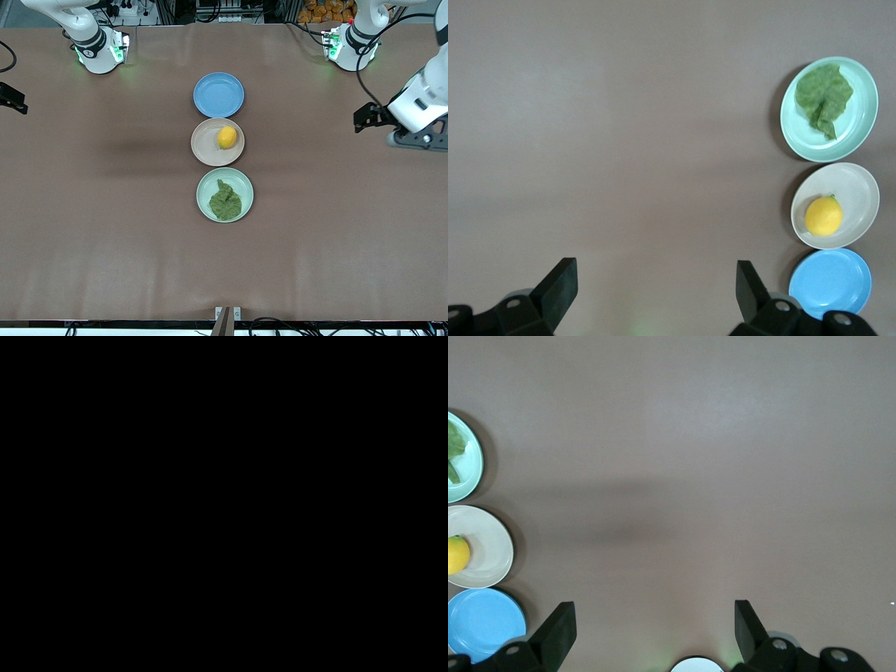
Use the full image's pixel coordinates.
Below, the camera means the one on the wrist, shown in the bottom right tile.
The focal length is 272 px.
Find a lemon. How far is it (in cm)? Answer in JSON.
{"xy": [457, 554], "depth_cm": 56.6}
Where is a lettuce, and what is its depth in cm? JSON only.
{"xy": [454, 451], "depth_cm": 56.1}
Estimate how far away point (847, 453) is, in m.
0.559
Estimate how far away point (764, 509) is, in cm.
58.8
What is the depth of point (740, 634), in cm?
13.7
